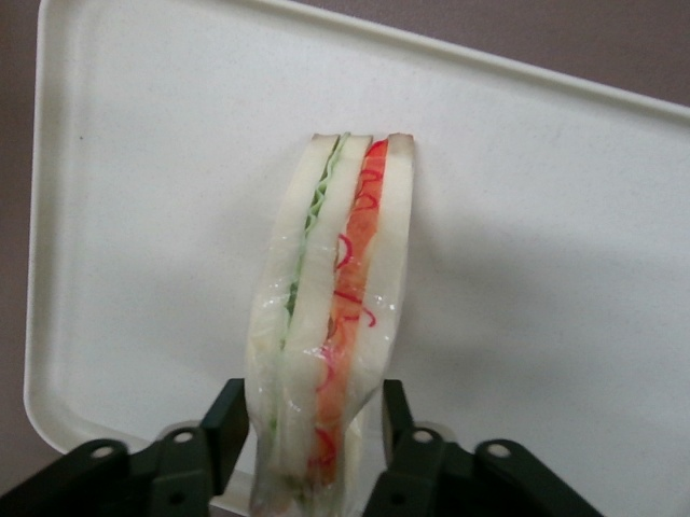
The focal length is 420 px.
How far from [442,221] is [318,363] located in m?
0.098

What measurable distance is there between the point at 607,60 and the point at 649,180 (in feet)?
0.175

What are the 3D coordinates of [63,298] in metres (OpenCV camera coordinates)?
(-0.161, 0.020, 0.234)

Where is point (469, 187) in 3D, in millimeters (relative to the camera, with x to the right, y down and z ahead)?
(55, -35, 189)

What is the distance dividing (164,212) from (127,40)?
0.081m

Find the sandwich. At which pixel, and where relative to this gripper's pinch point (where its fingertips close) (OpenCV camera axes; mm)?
(334, 311), offset (8, -37, -27)

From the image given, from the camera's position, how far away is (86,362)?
0.244 metres

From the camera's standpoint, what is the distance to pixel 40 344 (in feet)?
0.796

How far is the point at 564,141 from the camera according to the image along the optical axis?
179 millimetres

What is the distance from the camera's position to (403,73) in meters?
0.180

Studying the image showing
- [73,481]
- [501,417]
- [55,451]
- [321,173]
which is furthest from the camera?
[55,451]

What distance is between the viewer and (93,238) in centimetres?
22.2

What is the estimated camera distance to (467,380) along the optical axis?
0.214 meters

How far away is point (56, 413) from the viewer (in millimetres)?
253

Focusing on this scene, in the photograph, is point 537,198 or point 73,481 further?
point 537,198

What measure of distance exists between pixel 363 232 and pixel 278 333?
1.81 inches

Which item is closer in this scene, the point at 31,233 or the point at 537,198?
the point at 537,198

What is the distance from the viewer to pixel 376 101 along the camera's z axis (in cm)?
18.5
